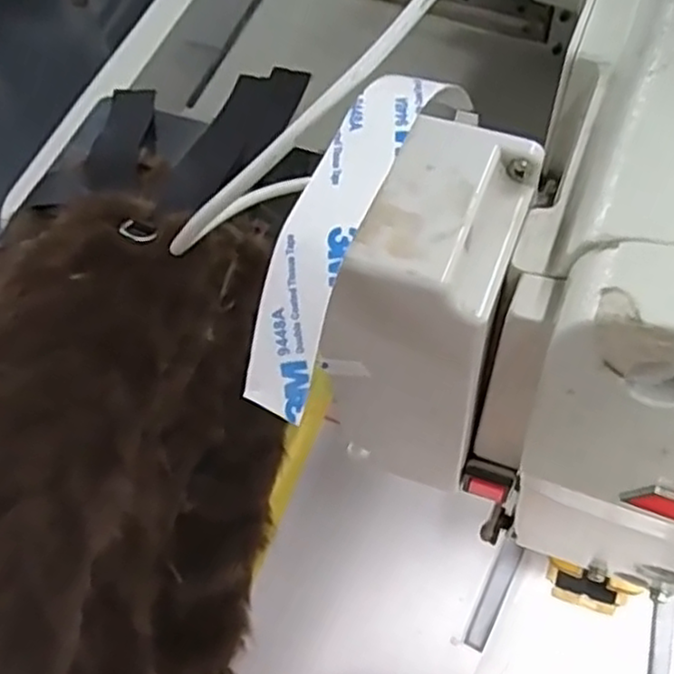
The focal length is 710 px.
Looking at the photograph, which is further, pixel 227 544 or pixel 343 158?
pixel 227 544

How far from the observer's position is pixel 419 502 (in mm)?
371

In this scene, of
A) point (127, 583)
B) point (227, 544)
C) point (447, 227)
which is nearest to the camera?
point (447, 227)

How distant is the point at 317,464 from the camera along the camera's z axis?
1.257 feet

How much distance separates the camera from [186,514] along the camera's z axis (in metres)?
0.363

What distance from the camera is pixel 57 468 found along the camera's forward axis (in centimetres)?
32.9

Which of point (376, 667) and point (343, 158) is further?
point (376, 667)

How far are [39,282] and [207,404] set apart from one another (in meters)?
0.102

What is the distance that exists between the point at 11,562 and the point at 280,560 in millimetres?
122

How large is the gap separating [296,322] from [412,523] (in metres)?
0.243

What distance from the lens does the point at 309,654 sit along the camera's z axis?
13.27 inches

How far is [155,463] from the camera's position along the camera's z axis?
1.158 feet

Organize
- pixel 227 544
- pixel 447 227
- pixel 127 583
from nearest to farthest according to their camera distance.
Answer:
pixel 447 227
pixel 127 583
pixel 227 544

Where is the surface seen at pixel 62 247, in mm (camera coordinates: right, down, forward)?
(-141, -45, 384)

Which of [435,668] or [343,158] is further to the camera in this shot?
[435,668]

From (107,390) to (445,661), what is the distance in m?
0.209

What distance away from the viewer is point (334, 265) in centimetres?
14.9

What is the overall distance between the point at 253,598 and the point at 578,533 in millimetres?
166

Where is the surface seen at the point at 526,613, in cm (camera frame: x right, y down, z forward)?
(9.5, 13.8, 33.6)

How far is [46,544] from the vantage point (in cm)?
31.6

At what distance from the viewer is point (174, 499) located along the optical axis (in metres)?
0.357

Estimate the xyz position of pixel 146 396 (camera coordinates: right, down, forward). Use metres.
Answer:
(-0.093, 0.030, 0.355)

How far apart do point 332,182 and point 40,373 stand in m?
0.237
